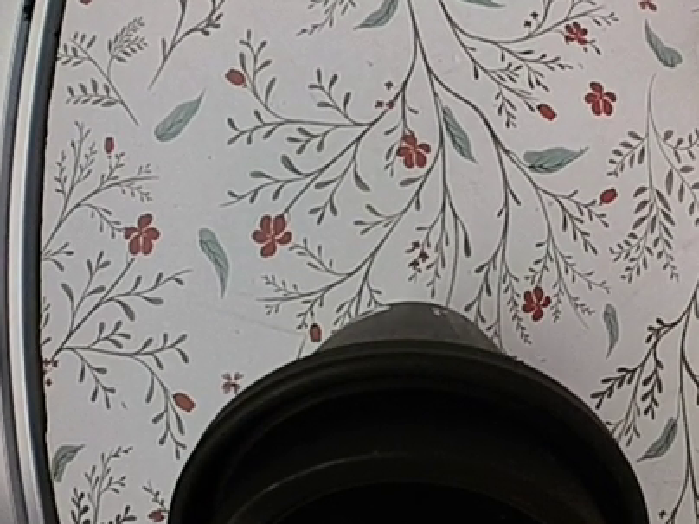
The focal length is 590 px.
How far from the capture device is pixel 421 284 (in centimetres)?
26.0

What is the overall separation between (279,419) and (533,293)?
0.627 feet

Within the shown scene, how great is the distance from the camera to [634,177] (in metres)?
0.257

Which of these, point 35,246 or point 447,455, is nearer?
point 447,455

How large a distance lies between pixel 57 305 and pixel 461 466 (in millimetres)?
250

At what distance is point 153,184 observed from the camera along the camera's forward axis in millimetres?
269

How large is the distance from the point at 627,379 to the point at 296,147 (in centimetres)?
18.9

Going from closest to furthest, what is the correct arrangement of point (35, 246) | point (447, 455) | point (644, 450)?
point (447, 455)
point (644, 450)
point (35, 246)

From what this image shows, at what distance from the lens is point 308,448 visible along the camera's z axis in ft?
0.269

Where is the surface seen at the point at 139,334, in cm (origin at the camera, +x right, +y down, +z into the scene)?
(-9.9, 3.3, 26.5)

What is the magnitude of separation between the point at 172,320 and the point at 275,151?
0.299 feet

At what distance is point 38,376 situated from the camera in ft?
0.881

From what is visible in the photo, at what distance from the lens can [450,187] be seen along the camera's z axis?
26.2 cm

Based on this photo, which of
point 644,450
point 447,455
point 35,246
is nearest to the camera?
point 447,455

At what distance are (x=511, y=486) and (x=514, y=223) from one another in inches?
7.77

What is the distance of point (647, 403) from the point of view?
251mm

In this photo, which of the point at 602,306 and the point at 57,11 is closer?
the point at 602,306

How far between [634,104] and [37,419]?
33.8cm

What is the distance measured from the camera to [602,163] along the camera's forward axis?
0.259 meters

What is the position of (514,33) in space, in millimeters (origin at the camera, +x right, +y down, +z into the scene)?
(78, -112, 264)

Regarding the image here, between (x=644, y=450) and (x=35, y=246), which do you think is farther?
(x=35, y=246)

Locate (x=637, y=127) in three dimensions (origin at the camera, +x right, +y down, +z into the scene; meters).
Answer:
(0.139, -0.068, 0.259)

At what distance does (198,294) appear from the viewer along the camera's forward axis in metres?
0.265
